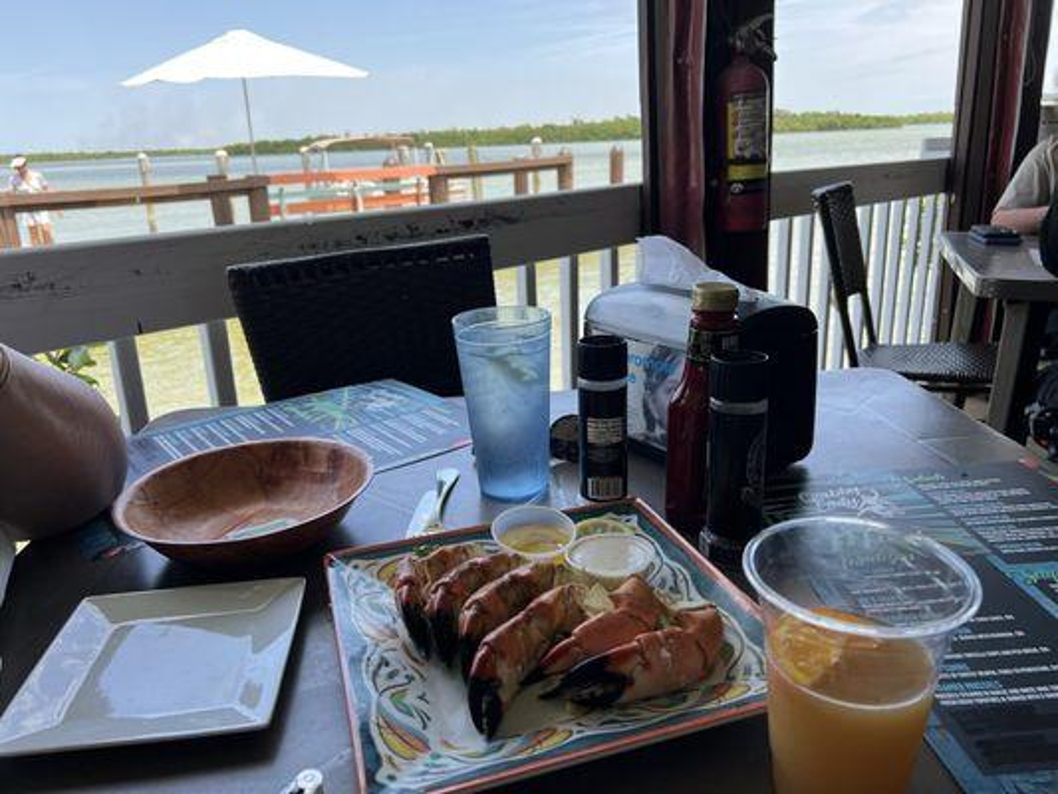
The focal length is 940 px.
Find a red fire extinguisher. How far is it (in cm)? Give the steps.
Position in the image: (745, 133)
Edge pixels: (741, 231), (751, 20)
Size in pixels = √((751 - 741)² + (231 - 20)²) = 211 px
Physical size ≈ 38.9 cm
Depth = focal length × physical size / size in pixels = 940 × 38.9 / 211 = 173.3 cm
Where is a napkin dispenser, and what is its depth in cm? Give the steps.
Position in the image: (667, 350)
Edge pixels: (586, 322), (814, 392)
Size in pixels = √((814 - 586)² + (392 - 322)²) = 239 px
Physical size ≈ 19.9 cm
Depth = focal length × physical size / size in pixels = 940 × 19.9 / 239 = 78.3 cm
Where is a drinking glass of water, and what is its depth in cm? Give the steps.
Position in the image: (507, 396)
Edge pixels: (501, 306), (515, 501)
Size in pixels = √((515 - 501)² + (501 - 306)²) = 196 px
Physical size ≈ 15.7 cm
Depth = focal length × physical size / size in pixels = 940 × 15.7 / 196 = 75.3 cm
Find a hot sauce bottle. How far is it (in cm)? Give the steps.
Position in the image: (695, 405)
Edge pixels: (677, 529), (715, 282)
Size in pixels = √((715 - 677)² + (529 - 282)²) = 250 px
Physical size ≈ 18.4 cm
Depth = focal length × physical size / size in pixels = 940 × 18.4 / 250 = 69.2 cm
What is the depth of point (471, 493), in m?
0.780
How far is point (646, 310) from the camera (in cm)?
80.5
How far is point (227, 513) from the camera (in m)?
0.771
